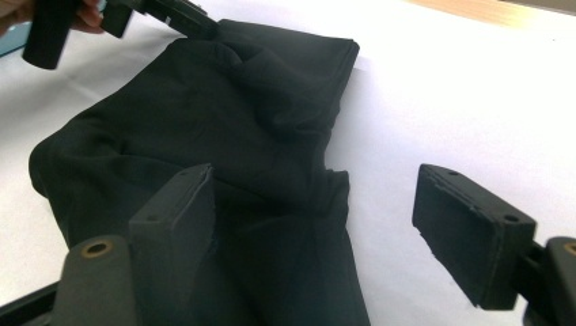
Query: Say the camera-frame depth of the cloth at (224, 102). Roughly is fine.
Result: It's 21 centimeters away.
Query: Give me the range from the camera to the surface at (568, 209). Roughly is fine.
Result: 16 centimeters.
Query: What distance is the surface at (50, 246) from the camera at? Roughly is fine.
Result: It's 17 centimeters away.
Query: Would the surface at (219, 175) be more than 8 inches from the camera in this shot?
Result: No
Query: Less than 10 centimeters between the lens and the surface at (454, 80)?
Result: No
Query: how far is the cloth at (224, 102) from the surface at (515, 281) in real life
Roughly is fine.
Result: It comes to 19 centimeters.
